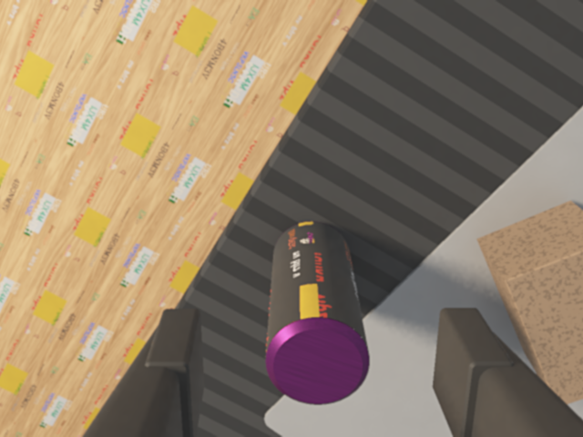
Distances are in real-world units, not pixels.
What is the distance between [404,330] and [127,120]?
3.236 ft

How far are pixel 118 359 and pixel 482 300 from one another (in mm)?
1252

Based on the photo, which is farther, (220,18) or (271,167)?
(220,18)

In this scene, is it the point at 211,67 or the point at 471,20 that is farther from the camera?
the point at 211,67

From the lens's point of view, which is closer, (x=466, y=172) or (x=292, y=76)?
(x=466, y=172)

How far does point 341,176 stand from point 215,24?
0.902m

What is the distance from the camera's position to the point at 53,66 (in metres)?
1.249

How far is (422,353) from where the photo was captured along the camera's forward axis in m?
0.461

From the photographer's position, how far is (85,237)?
1.394 m

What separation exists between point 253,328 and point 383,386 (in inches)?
4.30

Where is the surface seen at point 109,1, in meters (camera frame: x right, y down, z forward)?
(-0.362, -0.433, 1.202)

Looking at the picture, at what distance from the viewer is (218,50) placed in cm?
123.8

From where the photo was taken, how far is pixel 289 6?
120.7cm

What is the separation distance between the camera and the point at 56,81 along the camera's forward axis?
1261mm

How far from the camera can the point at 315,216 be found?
1.391ft

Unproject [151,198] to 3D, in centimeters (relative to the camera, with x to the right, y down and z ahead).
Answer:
(-31.3, -4.4, 135.8)

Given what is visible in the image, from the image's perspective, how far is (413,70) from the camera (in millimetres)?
387
